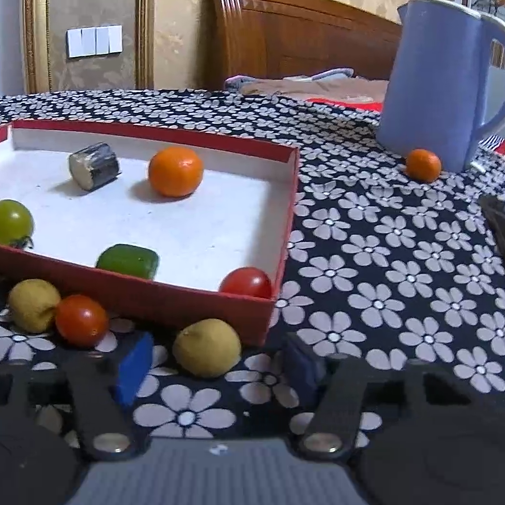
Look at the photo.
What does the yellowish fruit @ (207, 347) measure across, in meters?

0.028 m.

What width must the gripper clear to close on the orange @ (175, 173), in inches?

1.7 in.

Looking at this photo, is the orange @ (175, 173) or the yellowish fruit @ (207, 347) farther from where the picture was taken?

The orange.

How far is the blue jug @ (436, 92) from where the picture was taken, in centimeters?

37.1 cm.

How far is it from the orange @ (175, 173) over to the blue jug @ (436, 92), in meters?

0.364 m.

